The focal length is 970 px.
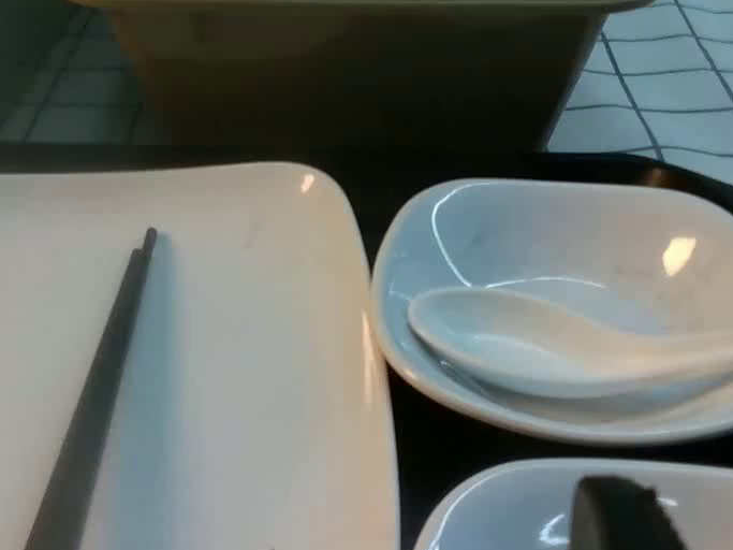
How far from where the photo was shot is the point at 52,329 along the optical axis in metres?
0.345

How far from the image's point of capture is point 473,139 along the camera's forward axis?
42.0 cm

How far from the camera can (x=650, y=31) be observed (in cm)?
55.0

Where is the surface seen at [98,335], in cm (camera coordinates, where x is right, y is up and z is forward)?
(-9.5, -2.2, 34.4)

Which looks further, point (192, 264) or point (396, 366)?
point (192, 264)

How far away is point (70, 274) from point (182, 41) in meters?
0.099

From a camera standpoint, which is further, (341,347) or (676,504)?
(341,347)

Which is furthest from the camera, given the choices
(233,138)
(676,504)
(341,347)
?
(233,138)

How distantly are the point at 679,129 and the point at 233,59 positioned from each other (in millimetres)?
221

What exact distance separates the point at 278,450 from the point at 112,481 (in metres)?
0.051

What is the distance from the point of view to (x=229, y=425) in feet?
1.017

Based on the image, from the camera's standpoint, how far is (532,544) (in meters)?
0.277

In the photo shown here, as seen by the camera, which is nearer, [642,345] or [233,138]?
[642,345]

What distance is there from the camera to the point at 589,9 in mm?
358

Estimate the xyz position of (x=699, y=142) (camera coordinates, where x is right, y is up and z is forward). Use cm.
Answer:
(15.6, 6.2, 46.3)

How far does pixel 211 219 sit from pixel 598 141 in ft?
0.635

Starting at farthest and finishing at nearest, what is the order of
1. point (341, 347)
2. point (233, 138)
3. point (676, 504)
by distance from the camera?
point (233, 138) > point (341, 347) > point (676, 504)

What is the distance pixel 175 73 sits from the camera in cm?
39.0

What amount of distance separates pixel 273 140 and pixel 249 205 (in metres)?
0.057

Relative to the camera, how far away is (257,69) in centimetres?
38.7

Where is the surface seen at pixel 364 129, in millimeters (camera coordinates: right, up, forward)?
(-1, 62, 415)

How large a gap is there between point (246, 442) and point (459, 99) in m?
0.174

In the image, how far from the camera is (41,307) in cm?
35.4
